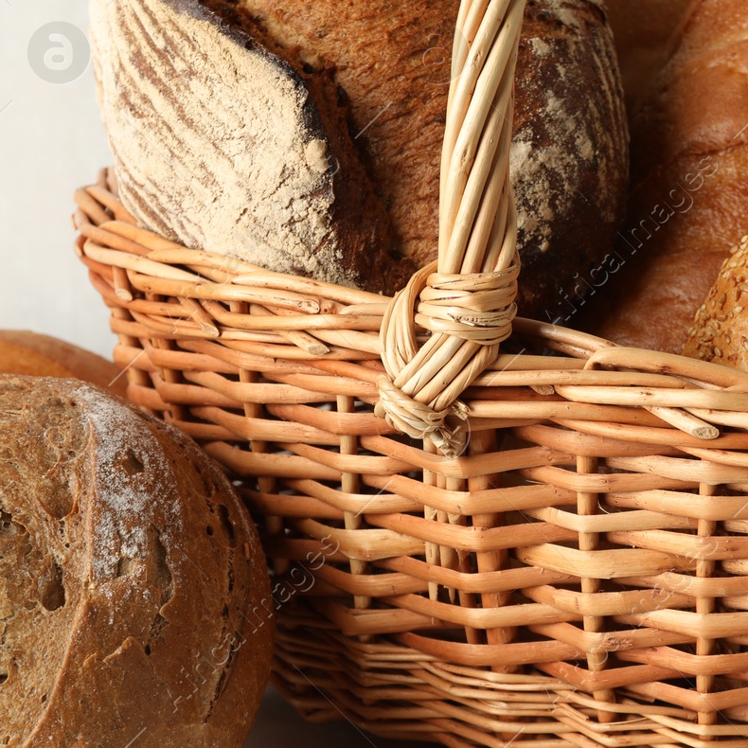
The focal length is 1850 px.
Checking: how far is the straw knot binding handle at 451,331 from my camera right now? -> 0.449 m.
